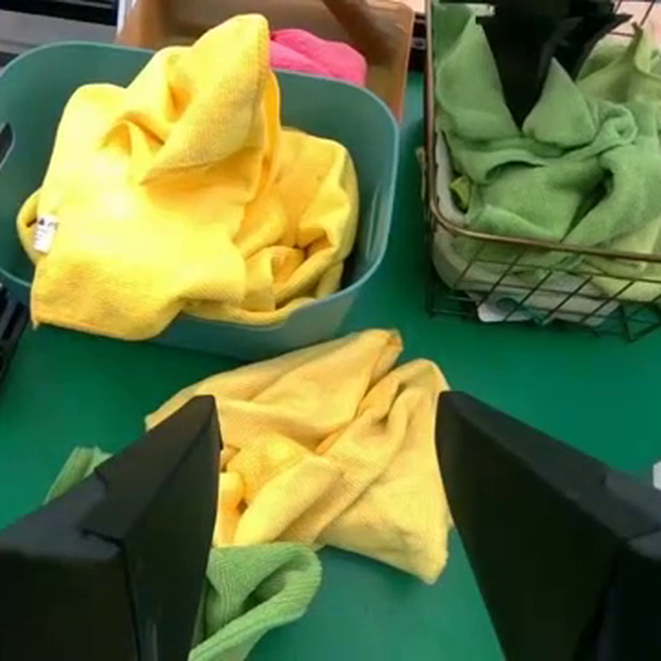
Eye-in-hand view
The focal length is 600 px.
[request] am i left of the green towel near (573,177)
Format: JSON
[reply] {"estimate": true}
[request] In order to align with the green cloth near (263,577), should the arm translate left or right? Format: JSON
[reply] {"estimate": "left"}
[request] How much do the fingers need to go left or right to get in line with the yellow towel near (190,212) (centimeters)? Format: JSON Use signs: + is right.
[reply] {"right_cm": -5.5}
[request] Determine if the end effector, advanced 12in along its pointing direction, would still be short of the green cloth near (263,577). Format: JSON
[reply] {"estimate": false}
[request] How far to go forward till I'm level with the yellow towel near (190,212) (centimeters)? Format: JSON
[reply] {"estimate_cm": 24.7}
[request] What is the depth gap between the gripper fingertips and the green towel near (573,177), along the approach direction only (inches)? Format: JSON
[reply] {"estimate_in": 11.1}
